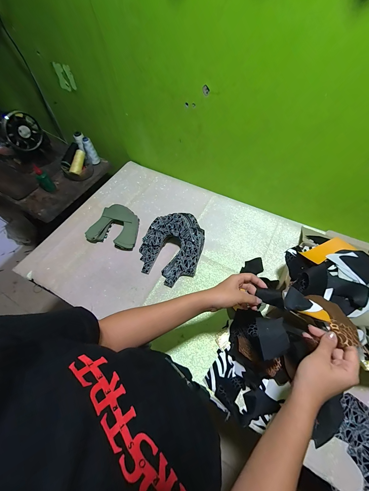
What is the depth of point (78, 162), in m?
0.87
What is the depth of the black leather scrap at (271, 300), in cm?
41.4
